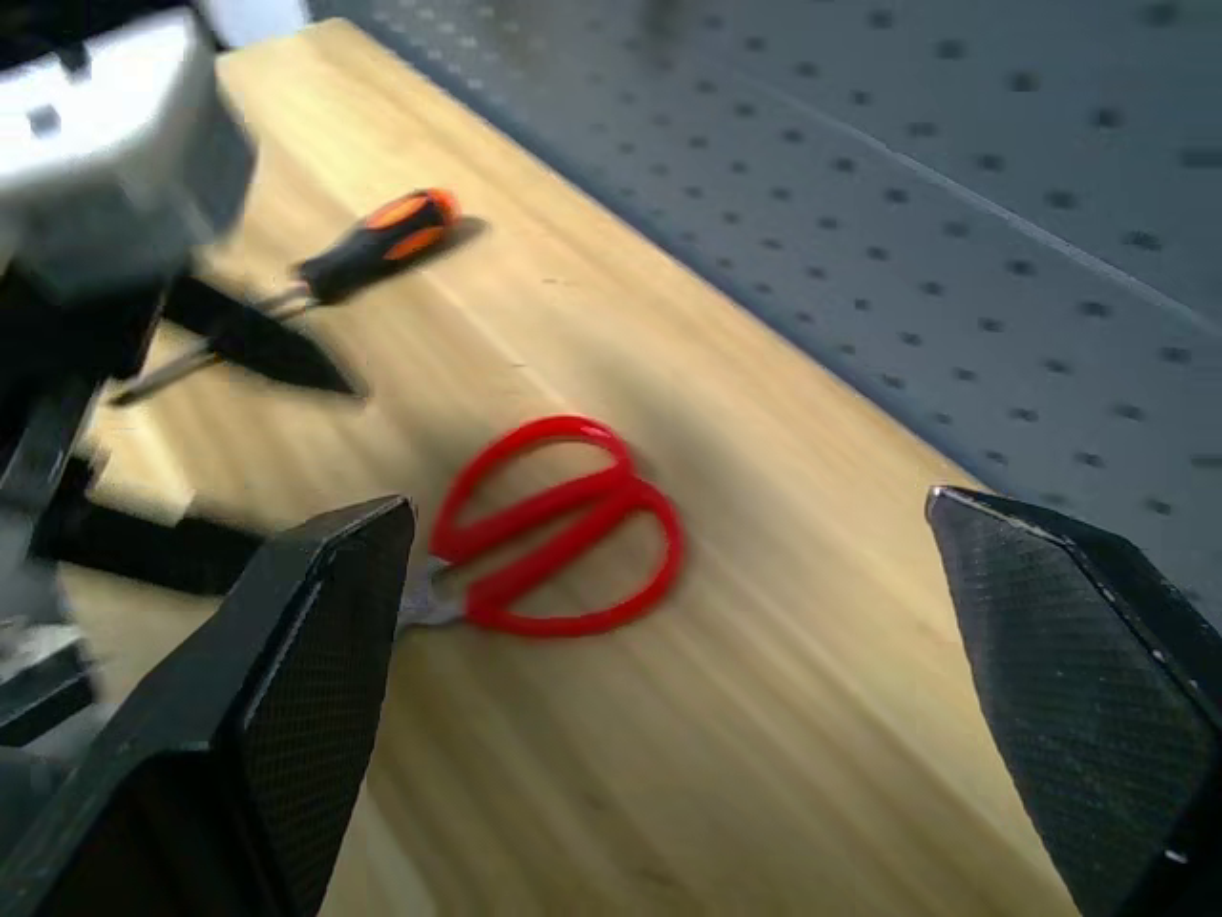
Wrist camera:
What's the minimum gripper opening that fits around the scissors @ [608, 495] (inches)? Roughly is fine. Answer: The scissors @ [608, 495] is roughly 4 inches across.
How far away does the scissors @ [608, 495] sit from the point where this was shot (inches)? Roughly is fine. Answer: Seen from the camera, the scissors @ [608, 495] lies at a depth of 11 inches.
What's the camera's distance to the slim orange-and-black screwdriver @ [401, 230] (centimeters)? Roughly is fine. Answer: Relative to the camera, the slim orange-and-black screwdriver @ [401, 230] sits at a depth of 36 centimeters.
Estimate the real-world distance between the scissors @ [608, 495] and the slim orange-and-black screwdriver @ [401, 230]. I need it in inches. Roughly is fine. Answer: Taking depth into account, the scissors @ [608, 495] and the slim orange-and-black screwdriver @ [401, 230] are 7 inches apart.
